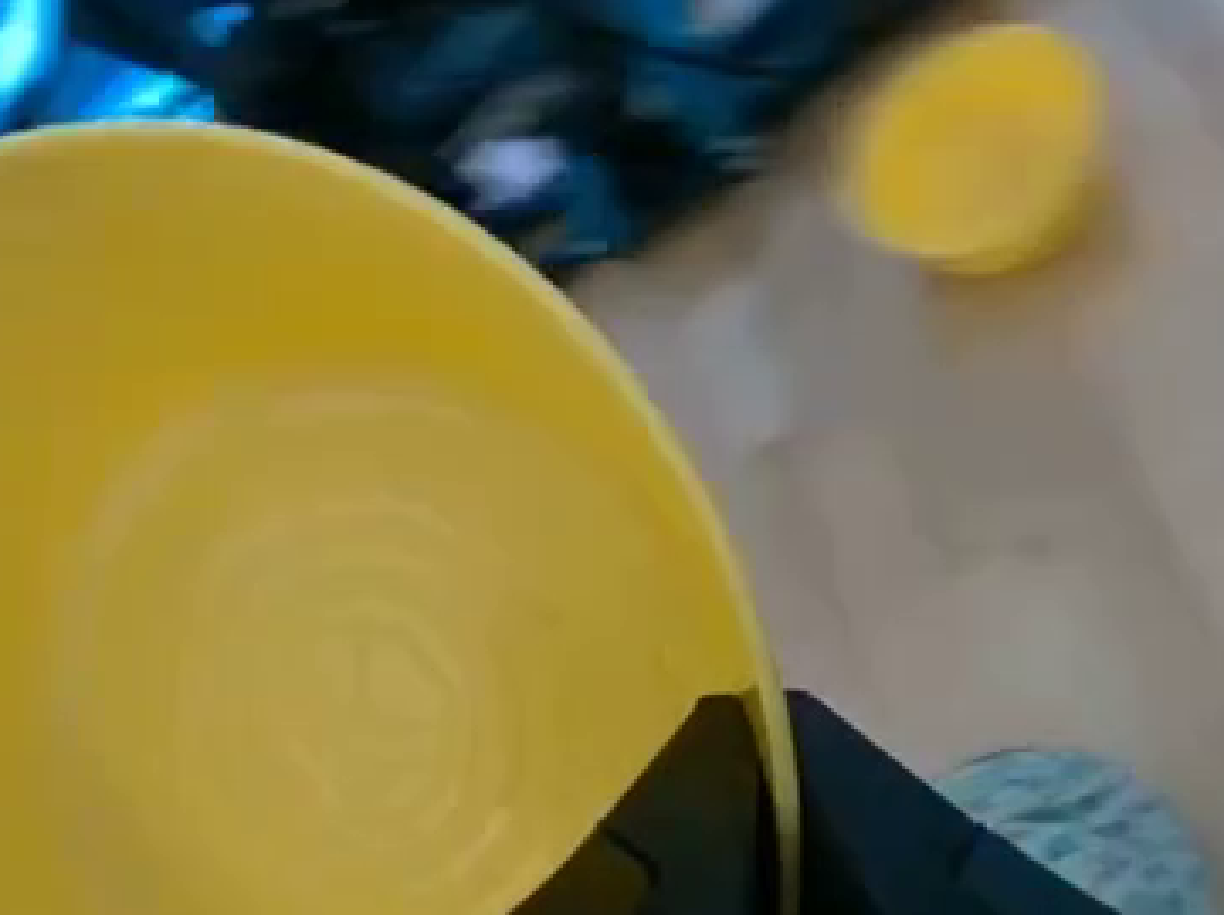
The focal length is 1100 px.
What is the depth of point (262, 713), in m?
0.148
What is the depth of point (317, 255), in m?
0.116
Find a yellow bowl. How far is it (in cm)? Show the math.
Position in the image: (974, 140)
Edge pixels: (957, 268), (987, 30)
Size in the image = √((987 - 957)² + (268 - 30)²) = 240 px
True size ≈ 11.8 cm
Distance from the camera = focal length · true size / size in the image = 1100 · 11.8 / 240 = 54.1 cm
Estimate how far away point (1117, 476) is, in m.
0.469
